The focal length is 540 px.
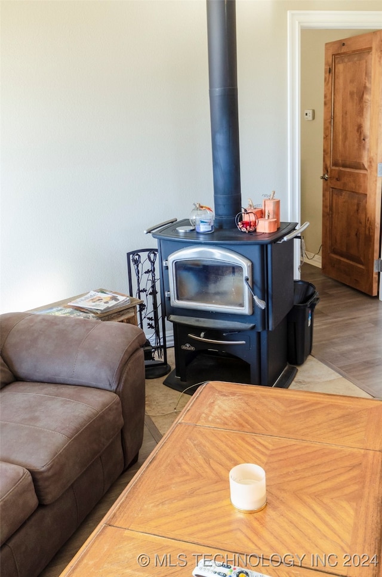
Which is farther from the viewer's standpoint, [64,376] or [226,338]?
[226,338]

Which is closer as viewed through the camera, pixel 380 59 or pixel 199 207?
pixel 199 207

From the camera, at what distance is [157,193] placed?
332cm

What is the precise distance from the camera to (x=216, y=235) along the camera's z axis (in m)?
2.67

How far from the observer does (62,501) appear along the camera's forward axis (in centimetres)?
179

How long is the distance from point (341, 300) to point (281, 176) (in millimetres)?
1224

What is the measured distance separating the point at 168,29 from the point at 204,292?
1.57m

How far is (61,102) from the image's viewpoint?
298cm

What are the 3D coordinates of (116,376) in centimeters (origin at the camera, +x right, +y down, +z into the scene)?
(-29, 34, 207)

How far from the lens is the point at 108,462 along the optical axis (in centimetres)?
206

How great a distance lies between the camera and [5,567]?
1.54m

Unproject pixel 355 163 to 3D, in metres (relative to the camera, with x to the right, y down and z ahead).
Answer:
(1.28, -0.97, 4.19)

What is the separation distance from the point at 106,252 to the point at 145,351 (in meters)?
0.65

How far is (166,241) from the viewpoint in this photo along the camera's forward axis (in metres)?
2.77

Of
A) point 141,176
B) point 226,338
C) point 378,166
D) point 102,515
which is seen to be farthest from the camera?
point 378,166

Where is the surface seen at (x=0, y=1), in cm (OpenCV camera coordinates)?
(-97, -146, 275)

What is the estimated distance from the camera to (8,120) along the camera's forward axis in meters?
2.89

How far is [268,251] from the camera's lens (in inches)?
100

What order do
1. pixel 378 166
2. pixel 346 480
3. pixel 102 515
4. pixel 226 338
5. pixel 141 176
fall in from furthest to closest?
pixel 378 166 → pixel 141 176 → pixel 226 338 → pixel 102 515 → pixel 346 480

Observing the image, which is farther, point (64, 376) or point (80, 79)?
point (80, 79)

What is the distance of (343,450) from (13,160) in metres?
2.31

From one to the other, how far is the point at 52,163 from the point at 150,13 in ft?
3.32

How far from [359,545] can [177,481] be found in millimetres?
487
